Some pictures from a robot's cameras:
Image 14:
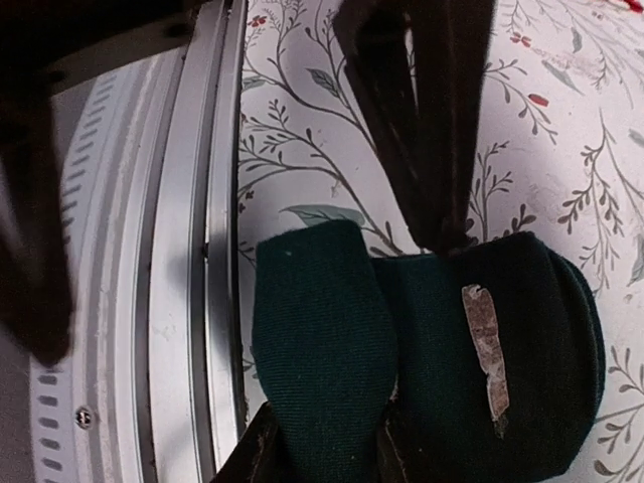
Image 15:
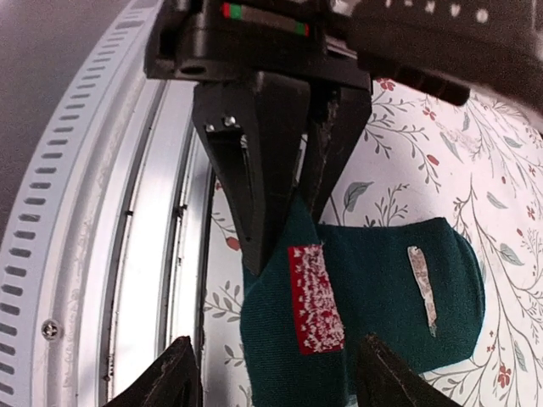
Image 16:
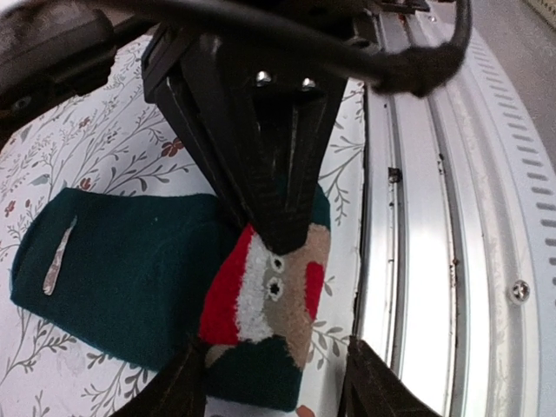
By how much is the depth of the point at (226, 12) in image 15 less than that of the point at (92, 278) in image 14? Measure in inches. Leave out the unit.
2.9
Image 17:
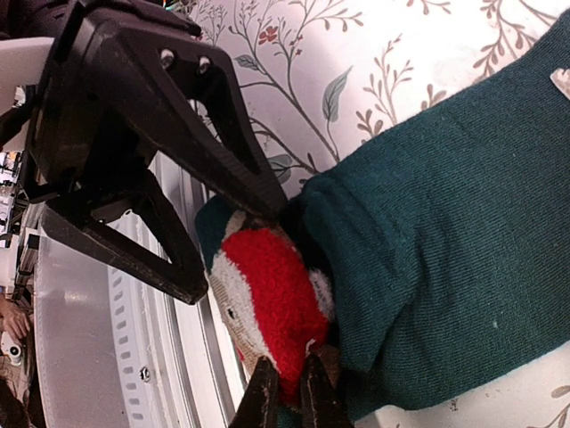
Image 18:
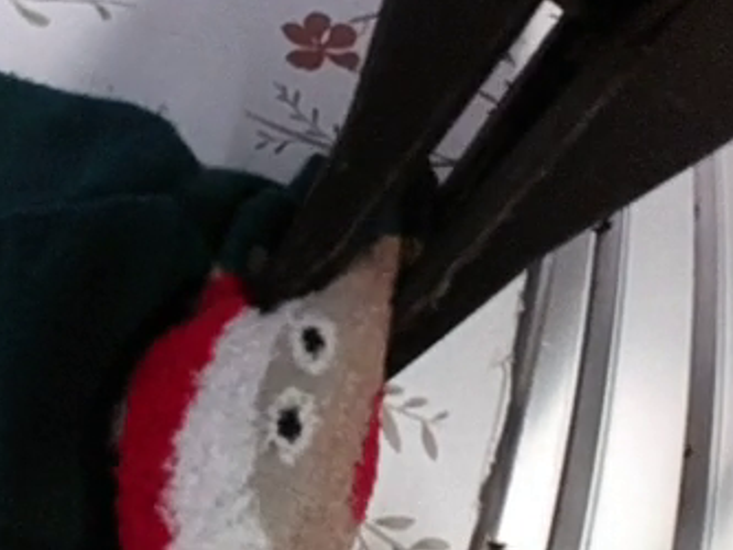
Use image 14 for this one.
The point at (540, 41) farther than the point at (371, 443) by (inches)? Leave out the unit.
3.3
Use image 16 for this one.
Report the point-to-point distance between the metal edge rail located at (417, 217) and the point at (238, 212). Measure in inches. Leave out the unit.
3.4
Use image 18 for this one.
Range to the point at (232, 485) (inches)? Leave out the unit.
3.0
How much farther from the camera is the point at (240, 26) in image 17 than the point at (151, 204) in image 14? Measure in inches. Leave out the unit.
1.2
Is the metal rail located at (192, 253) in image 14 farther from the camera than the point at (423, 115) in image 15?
Nope.
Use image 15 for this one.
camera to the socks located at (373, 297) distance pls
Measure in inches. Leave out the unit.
5.4
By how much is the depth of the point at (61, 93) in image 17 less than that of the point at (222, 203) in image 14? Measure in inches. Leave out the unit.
2.8
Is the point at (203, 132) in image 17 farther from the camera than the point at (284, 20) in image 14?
Nope.
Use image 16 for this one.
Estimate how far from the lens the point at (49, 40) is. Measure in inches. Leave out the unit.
2.0
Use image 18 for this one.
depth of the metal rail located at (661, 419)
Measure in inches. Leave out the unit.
5.7
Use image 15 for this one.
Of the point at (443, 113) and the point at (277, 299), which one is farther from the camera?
point at (443, 113)
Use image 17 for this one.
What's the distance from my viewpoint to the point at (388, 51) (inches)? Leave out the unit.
4.5
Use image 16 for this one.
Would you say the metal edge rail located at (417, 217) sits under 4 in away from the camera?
Nope.
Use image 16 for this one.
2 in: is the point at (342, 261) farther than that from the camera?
Yep.
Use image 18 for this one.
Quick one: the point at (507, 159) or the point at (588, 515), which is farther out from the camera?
point at (588, 515)
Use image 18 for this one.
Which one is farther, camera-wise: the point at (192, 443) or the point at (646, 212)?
point at (646, 212)
